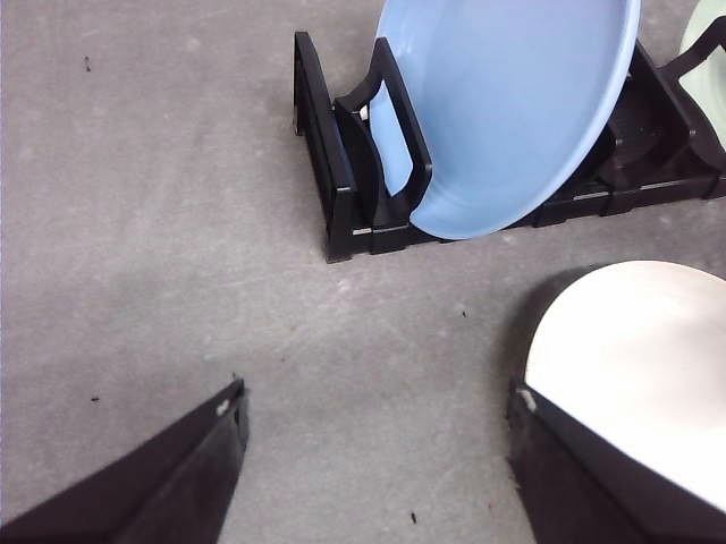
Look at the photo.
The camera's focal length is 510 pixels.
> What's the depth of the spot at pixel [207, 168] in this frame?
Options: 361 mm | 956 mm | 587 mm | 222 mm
361 mm
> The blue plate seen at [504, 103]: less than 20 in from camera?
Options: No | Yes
Yes
